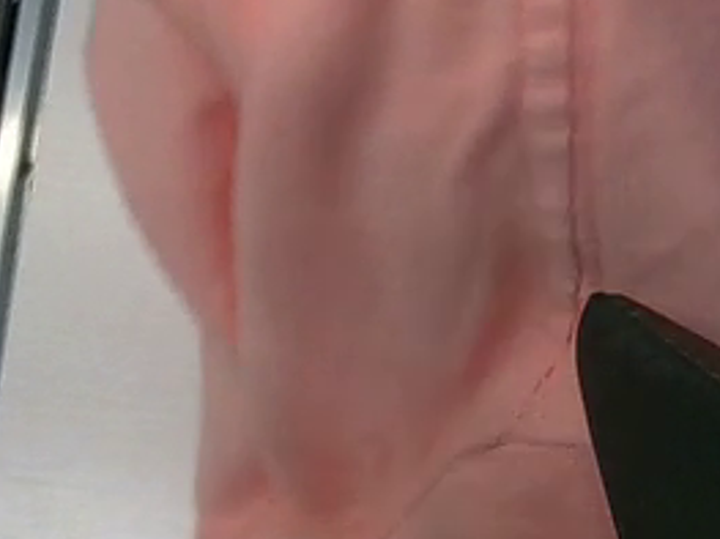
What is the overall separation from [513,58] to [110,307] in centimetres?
27.5

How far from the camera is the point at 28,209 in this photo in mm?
390

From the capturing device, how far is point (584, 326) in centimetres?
14.9

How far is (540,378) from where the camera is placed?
6.05 inches

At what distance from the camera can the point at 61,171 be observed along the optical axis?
39.2cm

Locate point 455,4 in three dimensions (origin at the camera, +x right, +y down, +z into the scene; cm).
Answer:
(1.2, -3.3, 13.1)

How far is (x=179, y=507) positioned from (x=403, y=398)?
0.22 m

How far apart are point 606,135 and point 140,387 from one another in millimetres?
270

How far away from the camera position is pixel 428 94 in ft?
0.45

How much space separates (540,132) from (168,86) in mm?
71

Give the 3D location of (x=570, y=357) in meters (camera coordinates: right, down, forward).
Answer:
(0.029, 0.012, 0.150)

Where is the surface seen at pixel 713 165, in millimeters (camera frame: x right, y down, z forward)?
(44, -13, 138)

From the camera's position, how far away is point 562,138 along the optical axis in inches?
5.32

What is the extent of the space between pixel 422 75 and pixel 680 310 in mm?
46

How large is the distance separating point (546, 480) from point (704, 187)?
0.151 ft

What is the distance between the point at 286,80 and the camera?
0.460 ft

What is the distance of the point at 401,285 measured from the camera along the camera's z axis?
6.03 inches

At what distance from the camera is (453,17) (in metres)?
0.13
